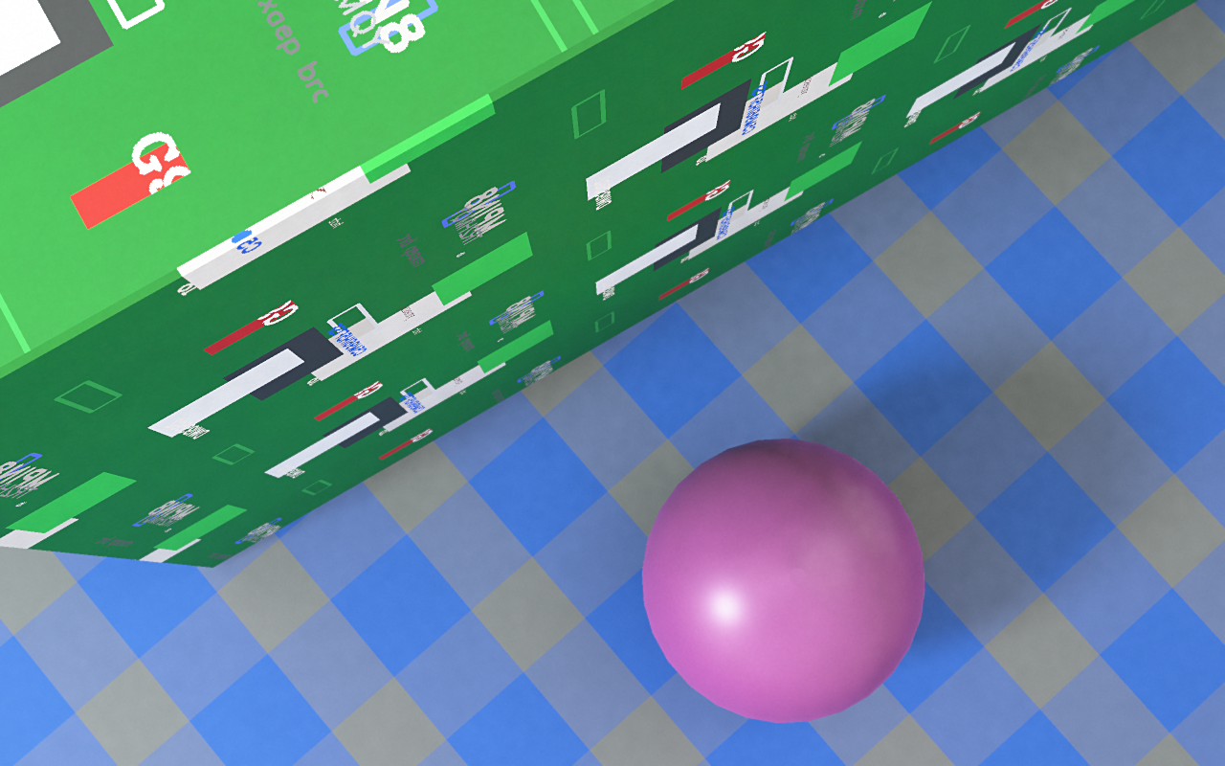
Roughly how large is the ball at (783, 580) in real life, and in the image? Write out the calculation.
Actual span: about 5.4 cm
Opposite edges: (689, 475), (878, 686)
Apparent span = sqrt((878 - 689)^2 + (686 - 475)^2) = 283 px
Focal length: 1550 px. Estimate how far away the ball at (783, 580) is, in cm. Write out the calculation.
Distance = focal length * actual span / apparent span = 1550 * 5.4 / 283 = 29.6 cm
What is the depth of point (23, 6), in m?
0.168
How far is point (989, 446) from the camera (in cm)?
34.6
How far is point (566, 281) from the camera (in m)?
0.270
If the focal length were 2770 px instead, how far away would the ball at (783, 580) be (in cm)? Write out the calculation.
Distance = focal length * actual span / apparent span = 2770 * 5.4 / 283 = 52.9 cm
